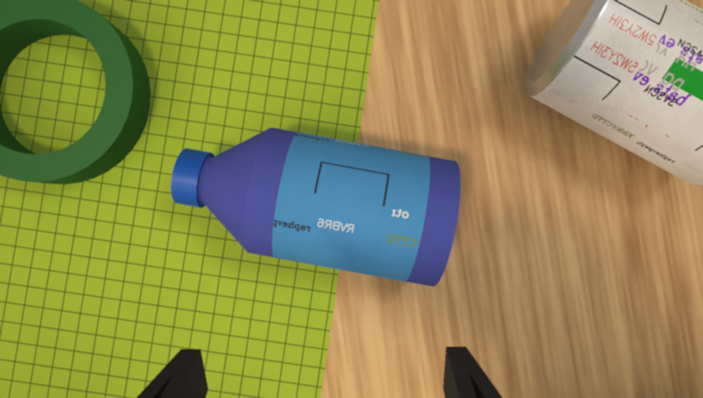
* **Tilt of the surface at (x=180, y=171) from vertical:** 83°
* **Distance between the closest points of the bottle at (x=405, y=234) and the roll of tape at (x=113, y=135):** 4 centimeters
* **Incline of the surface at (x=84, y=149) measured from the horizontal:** 0°
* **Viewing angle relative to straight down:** 2°
